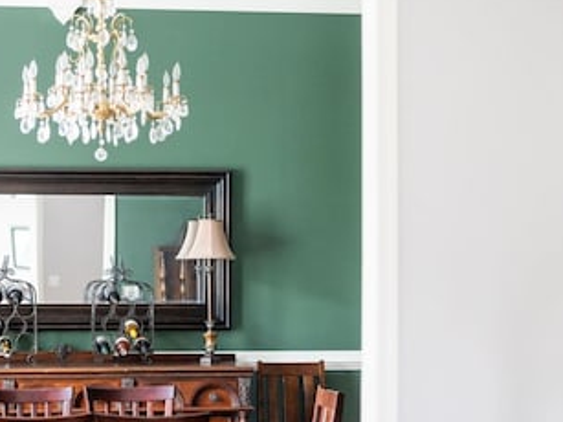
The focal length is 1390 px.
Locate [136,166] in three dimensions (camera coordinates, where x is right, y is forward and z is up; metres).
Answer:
(-0.81, 7.77, 0.25)

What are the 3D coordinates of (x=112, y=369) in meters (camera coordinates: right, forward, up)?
(-0.88, 7.25, -0.83)

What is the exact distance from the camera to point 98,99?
645cm

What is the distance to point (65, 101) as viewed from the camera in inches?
256

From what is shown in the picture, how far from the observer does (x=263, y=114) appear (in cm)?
790

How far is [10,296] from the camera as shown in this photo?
748 cm

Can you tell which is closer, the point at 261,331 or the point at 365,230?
the point at 365,230

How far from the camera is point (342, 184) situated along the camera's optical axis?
7965mm

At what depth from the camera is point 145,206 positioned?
776cm

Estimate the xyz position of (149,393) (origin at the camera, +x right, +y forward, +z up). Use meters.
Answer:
(-0.54, 5.67, -0.75)

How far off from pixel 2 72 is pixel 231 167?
1379mm

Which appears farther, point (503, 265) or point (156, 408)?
point (156, 408)

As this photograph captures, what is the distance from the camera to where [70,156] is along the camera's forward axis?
25.3 ft

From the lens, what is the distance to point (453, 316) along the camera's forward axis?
3.69m

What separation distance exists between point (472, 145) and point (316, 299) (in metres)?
4.25

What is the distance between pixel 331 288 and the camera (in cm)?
793

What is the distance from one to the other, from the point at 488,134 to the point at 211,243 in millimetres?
3868

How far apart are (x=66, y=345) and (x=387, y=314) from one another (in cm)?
428

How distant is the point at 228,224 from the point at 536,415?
422 cm

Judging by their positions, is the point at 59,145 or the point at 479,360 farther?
the point at 59,145

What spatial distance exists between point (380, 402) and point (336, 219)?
171 inches
